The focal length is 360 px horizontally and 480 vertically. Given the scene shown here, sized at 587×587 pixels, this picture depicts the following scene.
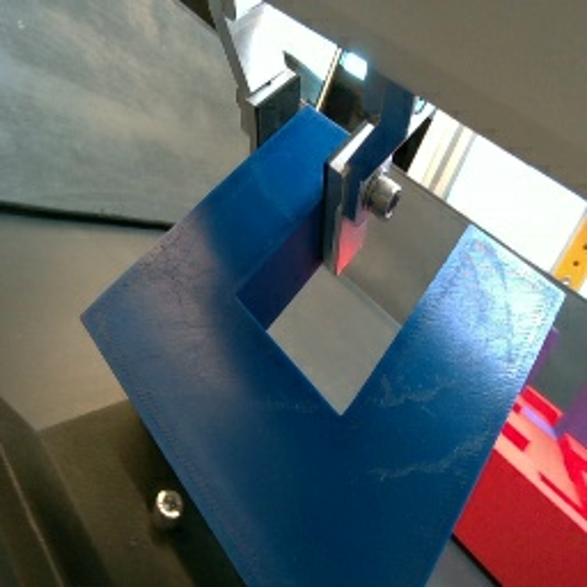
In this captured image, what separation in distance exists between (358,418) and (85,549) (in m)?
0.093

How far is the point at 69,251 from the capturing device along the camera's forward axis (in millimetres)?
236

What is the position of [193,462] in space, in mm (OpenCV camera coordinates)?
(-22, 30, 84)

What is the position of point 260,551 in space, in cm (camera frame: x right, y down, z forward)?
(-0.6, 4.2, 7.6)

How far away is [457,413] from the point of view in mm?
86

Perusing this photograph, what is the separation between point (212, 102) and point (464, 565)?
1.365 feet

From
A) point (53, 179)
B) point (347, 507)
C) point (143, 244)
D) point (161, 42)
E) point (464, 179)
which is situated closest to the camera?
point (347, 507)

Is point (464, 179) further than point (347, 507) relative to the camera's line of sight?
Yes

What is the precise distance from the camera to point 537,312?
3.87 inches

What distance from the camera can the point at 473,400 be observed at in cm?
8.8

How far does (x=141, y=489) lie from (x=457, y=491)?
0.112 metres

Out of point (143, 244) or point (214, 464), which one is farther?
point (143, 244)

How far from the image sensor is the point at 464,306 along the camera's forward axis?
0.099 m

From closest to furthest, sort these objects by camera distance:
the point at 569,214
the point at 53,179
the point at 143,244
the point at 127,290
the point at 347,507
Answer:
the point at 347,507 < the point at 127,290 < the point at 53,179 < the point at 143,244 < the point at 569,214

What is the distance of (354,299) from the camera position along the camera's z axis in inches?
19.69

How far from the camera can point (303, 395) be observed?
89 mm

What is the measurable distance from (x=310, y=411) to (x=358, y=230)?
0.062m

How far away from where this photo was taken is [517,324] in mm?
97

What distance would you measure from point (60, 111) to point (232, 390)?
26.3cm

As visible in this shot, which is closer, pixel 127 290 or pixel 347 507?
pixel 347 507

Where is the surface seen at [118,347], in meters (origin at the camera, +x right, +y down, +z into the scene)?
(-0.046, 0.011, 0.097)

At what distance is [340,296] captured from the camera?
0.477m
